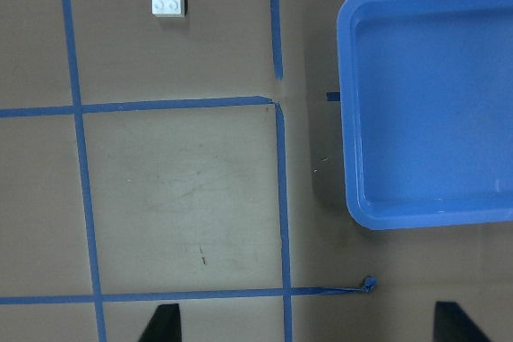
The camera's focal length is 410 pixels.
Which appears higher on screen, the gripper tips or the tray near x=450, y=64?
The tray near x=450, y=64.
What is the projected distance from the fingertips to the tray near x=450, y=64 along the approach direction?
Approx. 0.333 m.
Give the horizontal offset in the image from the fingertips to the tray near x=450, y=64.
0.188 m right.
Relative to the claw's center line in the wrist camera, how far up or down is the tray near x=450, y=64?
0.131 m up.
